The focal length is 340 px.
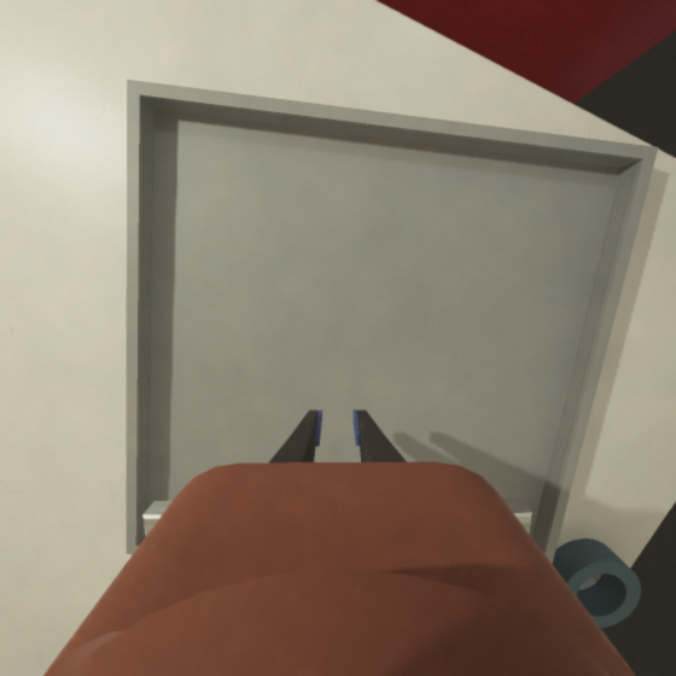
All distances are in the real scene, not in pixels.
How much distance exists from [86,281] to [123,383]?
6.3 cm

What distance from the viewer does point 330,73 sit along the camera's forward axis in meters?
0.180

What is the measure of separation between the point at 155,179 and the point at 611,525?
0.358 m

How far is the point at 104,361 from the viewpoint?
0.206 metres

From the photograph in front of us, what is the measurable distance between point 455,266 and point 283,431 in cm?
14.3

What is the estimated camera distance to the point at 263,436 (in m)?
0.212

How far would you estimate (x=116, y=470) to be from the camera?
219 mm

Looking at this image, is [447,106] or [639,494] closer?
[447,106]

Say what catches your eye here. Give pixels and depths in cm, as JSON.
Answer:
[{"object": "tray", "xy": [366, 289], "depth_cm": 19.7}]

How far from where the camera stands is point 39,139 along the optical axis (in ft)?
0.604

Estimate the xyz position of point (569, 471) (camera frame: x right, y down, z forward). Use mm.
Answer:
(138, 79, 203)

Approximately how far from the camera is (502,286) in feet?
0.648

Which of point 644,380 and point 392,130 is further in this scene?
point 644,380

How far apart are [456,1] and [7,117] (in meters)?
0.656

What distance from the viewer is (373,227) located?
0.627ft

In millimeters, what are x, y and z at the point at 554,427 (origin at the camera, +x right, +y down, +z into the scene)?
(136, 56, 214)

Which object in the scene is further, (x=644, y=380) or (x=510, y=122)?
(x=644, y=380)

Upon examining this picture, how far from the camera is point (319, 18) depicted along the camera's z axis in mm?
175
